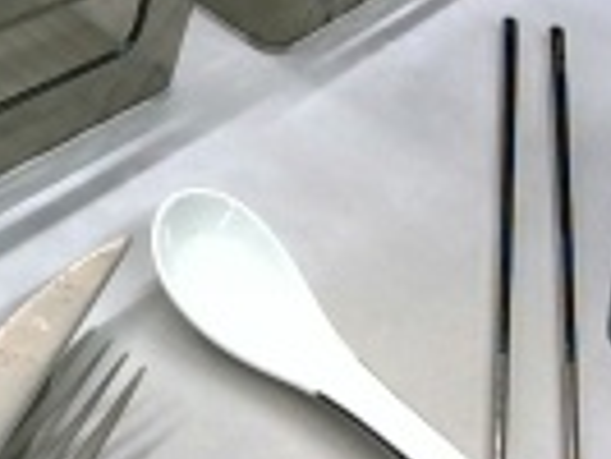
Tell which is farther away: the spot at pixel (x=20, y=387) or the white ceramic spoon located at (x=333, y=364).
white ceramic spoon located at (x=333, y=364)
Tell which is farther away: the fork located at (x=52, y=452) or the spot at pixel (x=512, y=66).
spot at pixel (x=512, y=66)
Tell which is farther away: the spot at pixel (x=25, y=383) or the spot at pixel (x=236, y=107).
spot at pixel (x=236, y=107)
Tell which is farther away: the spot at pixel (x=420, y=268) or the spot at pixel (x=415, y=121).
spot at pixel (x=415, y=121)
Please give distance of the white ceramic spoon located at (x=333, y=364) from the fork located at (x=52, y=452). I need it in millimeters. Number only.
77
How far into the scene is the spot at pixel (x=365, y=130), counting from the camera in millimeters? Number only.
373
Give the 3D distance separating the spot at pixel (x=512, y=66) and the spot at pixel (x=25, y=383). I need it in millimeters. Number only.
272
